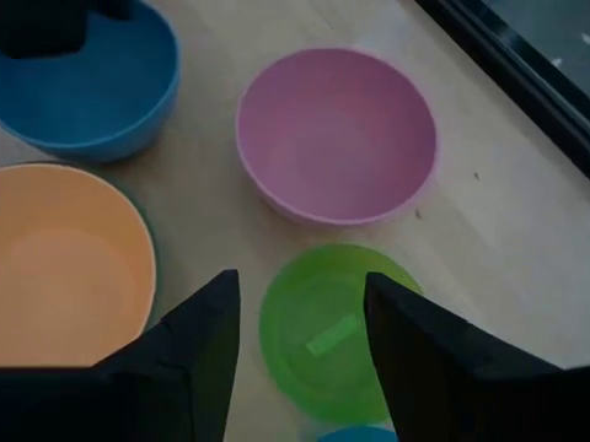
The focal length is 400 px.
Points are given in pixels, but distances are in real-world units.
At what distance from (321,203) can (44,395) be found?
317mm

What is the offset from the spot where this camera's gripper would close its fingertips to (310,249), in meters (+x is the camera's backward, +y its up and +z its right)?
(-0.229, -0.005, 0.012)

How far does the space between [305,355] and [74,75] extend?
319mm

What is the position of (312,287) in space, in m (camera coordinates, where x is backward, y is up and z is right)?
(-0.327, -0.054, 0.014)

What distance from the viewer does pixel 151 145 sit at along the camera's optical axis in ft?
1.18

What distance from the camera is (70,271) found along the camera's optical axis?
302 mm

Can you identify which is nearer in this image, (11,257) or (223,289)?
(223,289)

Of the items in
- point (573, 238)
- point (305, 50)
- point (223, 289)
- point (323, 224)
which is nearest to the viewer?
point (223, 289)

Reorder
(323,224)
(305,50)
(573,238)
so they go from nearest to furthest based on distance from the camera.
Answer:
1. (323,224)
2. (305,50)
3. (573,238)

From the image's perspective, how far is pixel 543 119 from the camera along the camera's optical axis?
0.41 meters

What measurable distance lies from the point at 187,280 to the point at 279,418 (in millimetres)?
126

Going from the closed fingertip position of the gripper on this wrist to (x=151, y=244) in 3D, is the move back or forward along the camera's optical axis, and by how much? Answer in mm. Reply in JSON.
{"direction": "forward", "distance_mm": 153}

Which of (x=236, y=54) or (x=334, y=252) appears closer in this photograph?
(x=334, y=252)

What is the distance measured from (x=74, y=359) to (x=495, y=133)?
42.3 centimetres

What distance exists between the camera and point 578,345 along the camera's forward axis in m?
0.34

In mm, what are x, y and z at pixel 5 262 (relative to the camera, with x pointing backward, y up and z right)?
(-295, -33, -229)

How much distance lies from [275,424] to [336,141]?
0.788ft

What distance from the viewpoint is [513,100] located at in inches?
16.58

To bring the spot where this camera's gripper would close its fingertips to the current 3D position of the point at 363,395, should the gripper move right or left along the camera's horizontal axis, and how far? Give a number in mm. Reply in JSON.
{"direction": "right", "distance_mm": 50}

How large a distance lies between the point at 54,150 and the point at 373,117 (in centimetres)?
25.5

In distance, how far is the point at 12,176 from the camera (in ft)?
0.86

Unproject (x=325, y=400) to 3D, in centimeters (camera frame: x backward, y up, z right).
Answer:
(-29.9, -13.4, 2.2)

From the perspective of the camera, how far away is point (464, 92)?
420 mm

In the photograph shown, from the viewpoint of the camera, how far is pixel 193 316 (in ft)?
0.25

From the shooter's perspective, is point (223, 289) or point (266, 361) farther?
point (266, 361)

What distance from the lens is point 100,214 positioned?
29.1cm

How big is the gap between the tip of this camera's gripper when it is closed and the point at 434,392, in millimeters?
47
